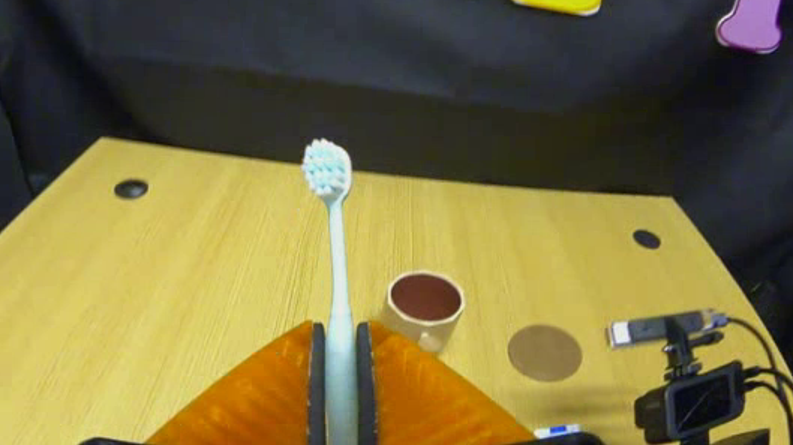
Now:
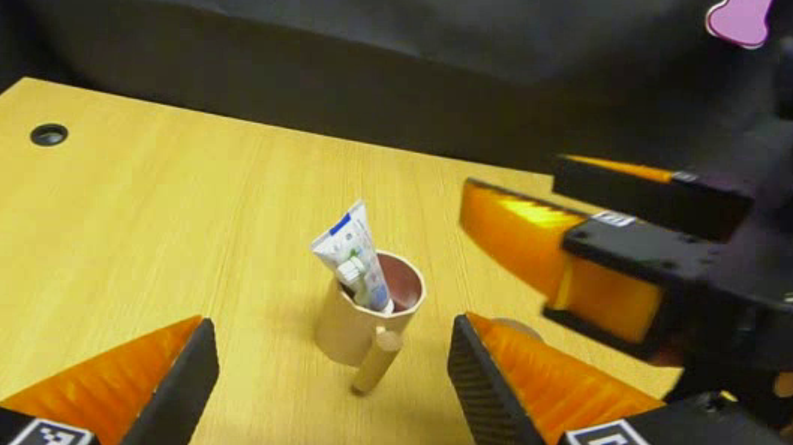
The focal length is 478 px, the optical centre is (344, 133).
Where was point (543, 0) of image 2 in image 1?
[561, 35]
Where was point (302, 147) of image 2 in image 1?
[357, 185]
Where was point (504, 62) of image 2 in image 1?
[532, 94]
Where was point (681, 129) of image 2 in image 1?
[709, 138]
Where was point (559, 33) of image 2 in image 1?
[580, 63]
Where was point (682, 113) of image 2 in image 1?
[708, 123]
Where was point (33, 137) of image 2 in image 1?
[117, 191]
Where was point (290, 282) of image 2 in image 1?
[350, 302]
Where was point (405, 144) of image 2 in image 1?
[451, 175]
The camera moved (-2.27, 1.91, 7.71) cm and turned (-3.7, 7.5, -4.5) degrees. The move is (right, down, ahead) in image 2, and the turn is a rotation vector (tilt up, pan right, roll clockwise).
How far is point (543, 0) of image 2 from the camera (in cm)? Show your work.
In image 1: (561, 35)
Lens distortion: too large to triangulate
Depth ~ 58.4 cm
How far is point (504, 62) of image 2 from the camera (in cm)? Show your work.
In image 1: (532, 94)
Lens distortion: too large to triangulate
Depth ~ 63.2 cm
